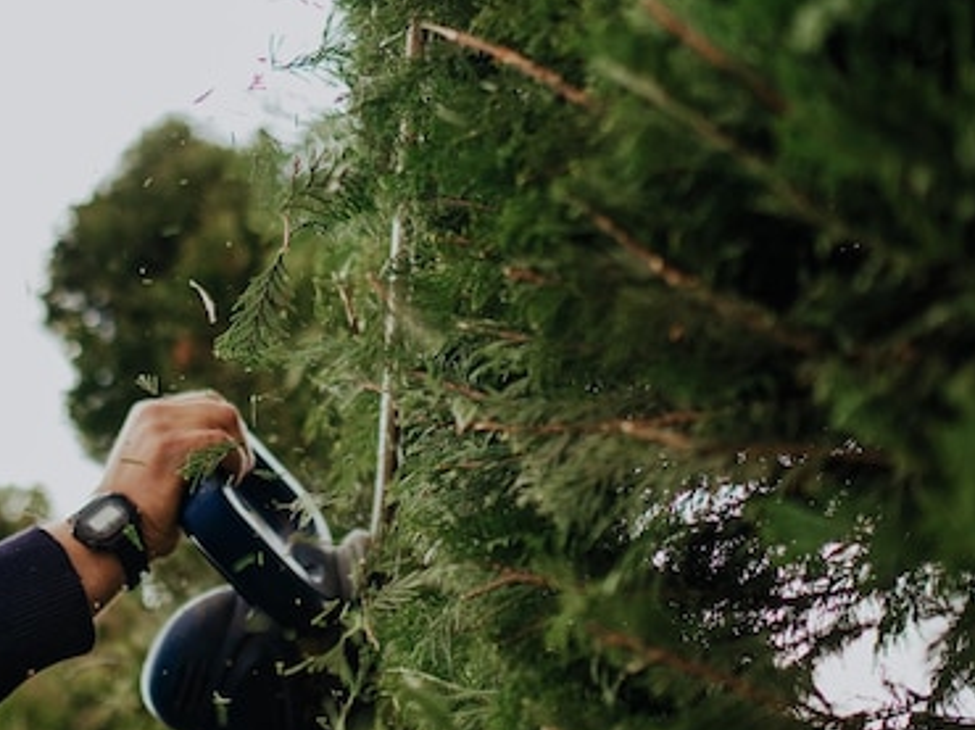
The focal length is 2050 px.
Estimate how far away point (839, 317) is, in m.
0.838
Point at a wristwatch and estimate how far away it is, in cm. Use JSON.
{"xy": [114, 533], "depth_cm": 124.2}
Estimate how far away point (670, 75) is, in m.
0.823
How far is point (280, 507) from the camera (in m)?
1.264
